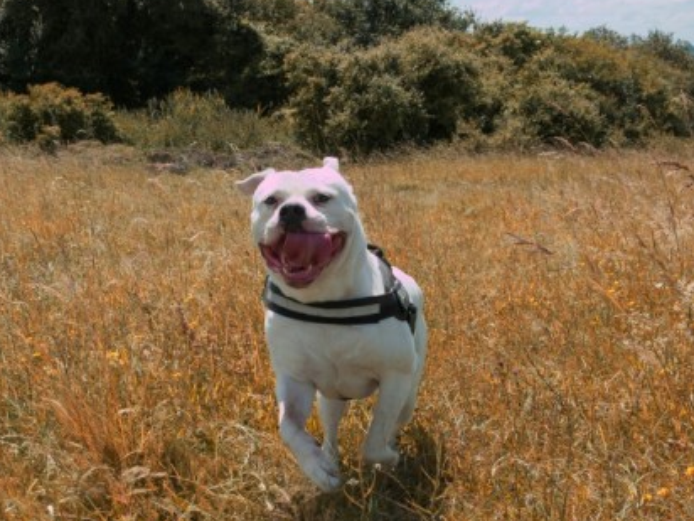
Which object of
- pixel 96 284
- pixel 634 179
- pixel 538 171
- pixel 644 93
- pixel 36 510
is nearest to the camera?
pixel 36 510

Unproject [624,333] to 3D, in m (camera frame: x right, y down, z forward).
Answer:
(1.37, 0.37, 4.00)

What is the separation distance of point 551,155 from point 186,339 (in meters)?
10.2

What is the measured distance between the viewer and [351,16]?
35.0 metres

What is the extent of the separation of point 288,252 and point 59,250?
4.03m

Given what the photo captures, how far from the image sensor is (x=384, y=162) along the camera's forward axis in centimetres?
1410

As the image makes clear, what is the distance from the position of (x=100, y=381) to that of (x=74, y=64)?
25.5 meters

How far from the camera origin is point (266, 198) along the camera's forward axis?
2578mm

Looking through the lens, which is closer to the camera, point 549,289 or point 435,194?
point 549,289

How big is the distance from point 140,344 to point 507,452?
1.79 m

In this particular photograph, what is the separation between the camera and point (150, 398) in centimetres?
313

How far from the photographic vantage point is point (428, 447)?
3112 millimetres

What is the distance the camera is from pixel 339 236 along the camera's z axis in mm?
2554

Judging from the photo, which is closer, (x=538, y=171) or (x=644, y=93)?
(x=538, y=171)

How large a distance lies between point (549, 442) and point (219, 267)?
2944mm

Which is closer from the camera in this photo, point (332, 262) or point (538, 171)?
point (332, 262)

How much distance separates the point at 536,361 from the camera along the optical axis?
3.69 meters

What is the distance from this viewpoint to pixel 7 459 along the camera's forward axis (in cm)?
269

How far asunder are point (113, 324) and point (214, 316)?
54cm

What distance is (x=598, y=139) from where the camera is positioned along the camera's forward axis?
1940 cm

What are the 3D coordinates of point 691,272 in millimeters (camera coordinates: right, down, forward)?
(1856, 72, 4425)

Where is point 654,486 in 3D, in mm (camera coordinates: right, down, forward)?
(992, 739, 2598)

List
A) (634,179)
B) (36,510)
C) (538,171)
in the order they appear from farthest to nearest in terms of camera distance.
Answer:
(538,171) → (634,179) → (36,510)
